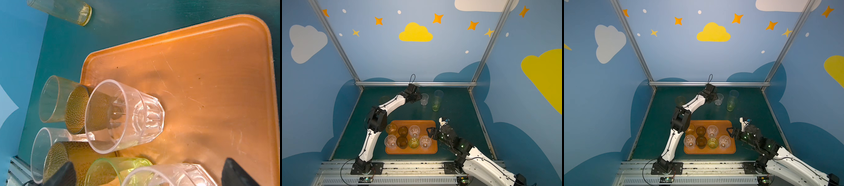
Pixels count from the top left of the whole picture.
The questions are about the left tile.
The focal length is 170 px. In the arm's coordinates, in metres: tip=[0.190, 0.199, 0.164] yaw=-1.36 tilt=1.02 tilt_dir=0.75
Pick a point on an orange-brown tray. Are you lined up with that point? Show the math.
Orange-brown tray: pixel (217, 89)
Spot straight below the gripper: (225, 152)
Error right in the image ≈ 0.001 m
Error up in the image ≈ 0.070 m
Image right, in the arm's axes = (cos(yaw), sin(yaw)) = (cos(-1.36), sin(-1.36)) = (0.209, -0.978)
Image up, in the arm's axes = (-sin(yaw), cos(yaw)) = (0.978, 0.209)
Move = error right × image right + error up × image up = 0.001 × (0.209, -0.978) + 0.070 × (0.978, 0.209) = (0.069, 0.014) m
Goal = tip + move = (0.190, 0.199) + (0.069, 0.014) = (0.259, 0.213) m
Length of the move = √(0.069² + 0.014²) = 0.070 m
Lined up (within 0.02 m)? 0.070 ≥ 0.02, so no
